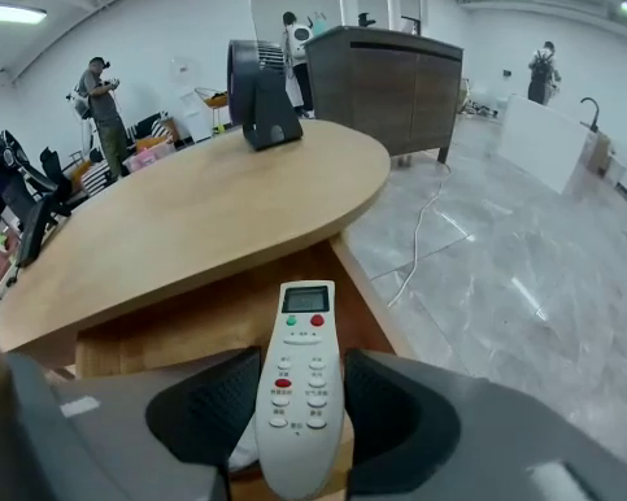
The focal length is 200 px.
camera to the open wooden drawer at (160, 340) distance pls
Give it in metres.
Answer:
0.202 metres.
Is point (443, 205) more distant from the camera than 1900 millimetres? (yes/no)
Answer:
No.
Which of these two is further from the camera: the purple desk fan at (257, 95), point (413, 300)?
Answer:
Point (413, 300).
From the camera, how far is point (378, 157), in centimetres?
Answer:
23.3 centimetres.
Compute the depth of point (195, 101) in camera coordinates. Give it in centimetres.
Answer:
212.3 centimetres.
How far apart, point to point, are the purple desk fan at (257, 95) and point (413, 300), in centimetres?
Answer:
63.7 centimetres.
